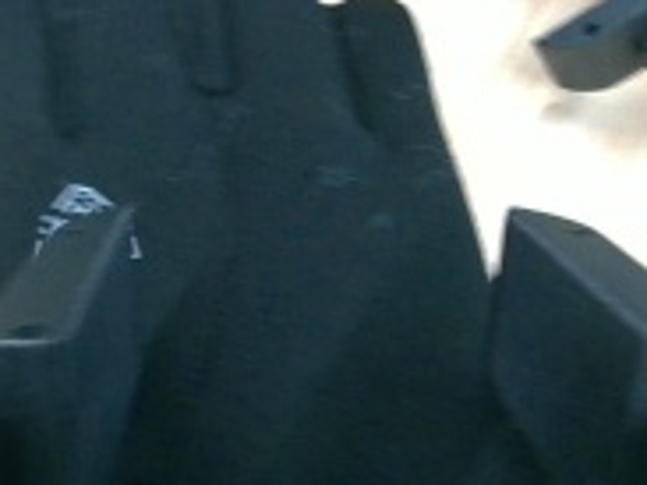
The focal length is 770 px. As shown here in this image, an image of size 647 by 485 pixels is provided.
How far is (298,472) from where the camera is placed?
121 millimetres

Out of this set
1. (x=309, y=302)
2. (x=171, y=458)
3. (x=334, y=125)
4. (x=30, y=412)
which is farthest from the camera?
(x=334, y=125)

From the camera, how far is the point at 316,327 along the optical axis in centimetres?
13.9

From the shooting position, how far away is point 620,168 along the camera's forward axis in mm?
194

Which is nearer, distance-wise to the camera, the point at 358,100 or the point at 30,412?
the point at 30,412

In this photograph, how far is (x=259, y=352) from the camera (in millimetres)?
136

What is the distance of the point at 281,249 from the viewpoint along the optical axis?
151mm

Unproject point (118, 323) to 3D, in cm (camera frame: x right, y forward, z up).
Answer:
(-2.5, 9.2, -1.0)

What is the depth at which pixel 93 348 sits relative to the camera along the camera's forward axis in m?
0.081

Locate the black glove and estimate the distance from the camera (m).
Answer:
[224, 267], 0.149 m

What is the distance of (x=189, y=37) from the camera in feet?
0.589

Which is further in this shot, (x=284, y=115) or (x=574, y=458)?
(x=284, y=115)

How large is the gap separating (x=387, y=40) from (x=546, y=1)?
0.056m

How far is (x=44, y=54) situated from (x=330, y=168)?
68 millimetres

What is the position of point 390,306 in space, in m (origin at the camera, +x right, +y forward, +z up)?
(0.012, 0.142, -0.012)

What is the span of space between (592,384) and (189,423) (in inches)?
2.68

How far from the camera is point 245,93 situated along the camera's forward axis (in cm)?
17.3
